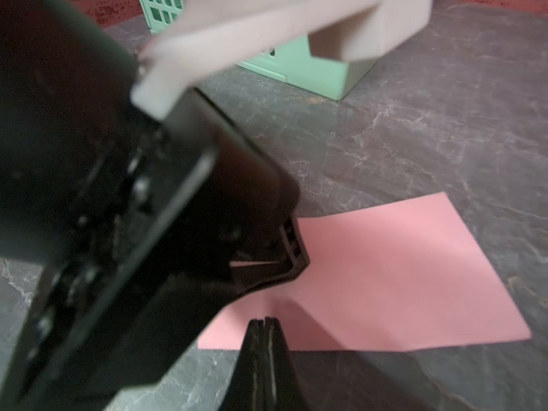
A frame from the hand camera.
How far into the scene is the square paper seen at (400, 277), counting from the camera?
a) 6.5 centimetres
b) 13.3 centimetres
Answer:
b) 13.3 centimetres
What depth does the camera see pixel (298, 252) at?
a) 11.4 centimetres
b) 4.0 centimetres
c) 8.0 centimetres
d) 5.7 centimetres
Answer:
a) 11.4 centimetres
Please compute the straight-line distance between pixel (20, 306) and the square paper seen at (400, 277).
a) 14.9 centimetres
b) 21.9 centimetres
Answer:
b) 21.9 centimetres
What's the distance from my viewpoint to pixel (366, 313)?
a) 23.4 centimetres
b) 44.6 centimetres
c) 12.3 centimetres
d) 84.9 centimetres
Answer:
c) 12.3 centimetres
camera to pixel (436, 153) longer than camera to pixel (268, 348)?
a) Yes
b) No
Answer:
a) Yes
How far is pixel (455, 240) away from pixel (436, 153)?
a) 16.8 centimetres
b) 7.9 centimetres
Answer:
b) 7.9 centimetres
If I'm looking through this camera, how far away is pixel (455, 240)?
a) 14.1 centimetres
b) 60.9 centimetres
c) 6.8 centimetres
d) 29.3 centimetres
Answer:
a) 14.1 centimetres
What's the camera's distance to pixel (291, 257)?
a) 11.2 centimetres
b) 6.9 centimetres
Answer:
a) 11.2 centimetres
